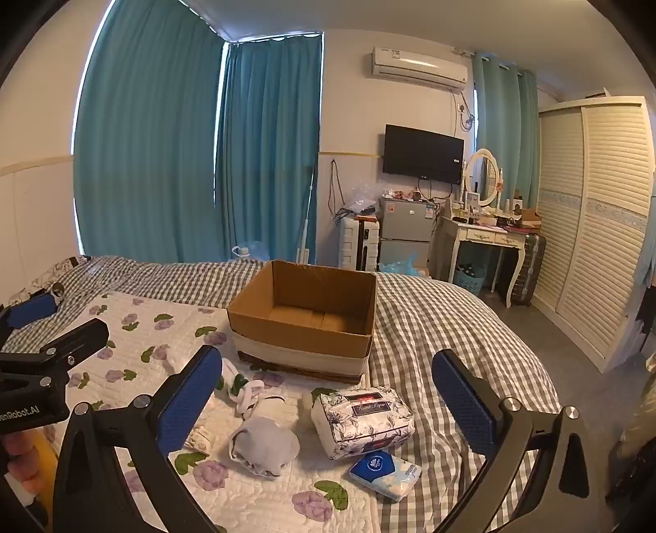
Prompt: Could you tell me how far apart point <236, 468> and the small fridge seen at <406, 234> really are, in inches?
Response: 72.9

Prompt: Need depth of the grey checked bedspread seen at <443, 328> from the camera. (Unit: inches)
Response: 18.5

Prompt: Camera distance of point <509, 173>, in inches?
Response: 71.6

